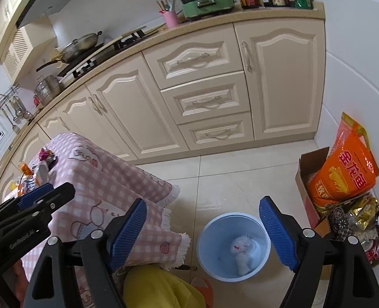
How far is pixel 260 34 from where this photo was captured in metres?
0.52

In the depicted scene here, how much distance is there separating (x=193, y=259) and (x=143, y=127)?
0.78 m

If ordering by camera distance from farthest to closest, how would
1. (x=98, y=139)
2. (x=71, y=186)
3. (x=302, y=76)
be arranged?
(x=98, y=139) → (x=302, y=76) → (x=71, y=186)

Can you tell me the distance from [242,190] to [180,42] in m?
0.79

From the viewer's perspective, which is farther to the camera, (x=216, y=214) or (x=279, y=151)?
(x=279, y=151)

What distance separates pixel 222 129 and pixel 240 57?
1.370 ft

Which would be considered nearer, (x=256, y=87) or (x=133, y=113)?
(x=256, y=87)

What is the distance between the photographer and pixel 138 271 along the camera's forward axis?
1.029 feet

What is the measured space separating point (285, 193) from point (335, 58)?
2.327 ft

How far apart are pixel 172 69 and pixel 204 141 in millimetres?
475

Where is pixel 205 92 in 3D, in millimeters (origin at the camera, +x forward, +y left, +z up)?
(772, -72, 289)

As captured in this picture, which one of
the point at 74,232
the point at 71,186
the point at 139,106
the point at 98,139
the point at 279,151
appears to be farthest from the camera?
the point at 98,139

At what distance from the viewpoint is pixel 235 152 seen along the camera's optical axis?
3.506ft

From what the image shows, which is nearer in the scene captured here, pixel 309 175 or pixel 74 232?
pixel 74 232

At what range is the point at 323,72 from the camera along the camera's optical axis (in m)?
0.56

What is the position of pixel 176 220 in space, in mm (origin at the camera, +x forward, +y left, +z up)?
(910, 78, -367)

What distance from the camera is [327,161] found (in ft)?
1.74

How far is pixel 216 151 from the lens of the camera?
1087 millimetres

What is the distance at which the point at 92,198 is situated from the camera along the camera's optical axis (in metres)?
0.26

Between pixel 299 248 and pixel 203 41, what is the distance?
0.72 metres

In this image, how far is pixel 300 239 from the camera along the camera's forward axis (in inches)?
2.50

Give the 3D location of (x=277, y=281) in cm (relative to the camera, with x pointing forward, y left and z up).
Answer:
(51.9, -36.9, -55.7)

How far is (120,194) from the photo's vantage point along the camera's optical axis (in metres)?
0.34
